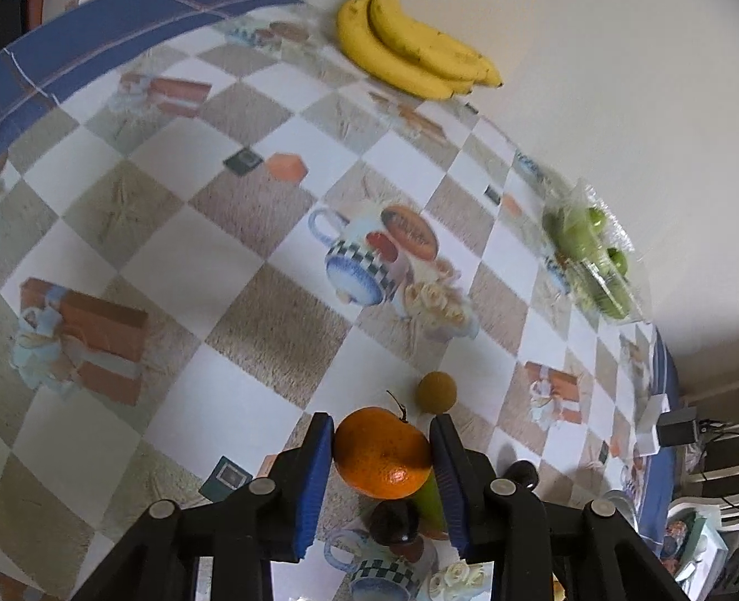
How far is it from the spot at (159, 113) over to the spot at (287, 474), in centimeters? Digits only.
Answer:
26.8
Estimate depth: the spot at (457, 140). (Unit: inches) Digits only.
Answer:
13.7
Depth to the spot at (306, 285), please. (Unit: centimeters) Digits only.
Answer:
20.8
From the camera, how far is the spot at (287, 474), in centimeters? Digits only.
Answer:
7.8
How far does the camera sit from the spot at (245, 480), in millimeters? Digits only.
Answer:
151
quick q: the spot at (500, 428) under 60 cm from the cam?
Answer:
yep
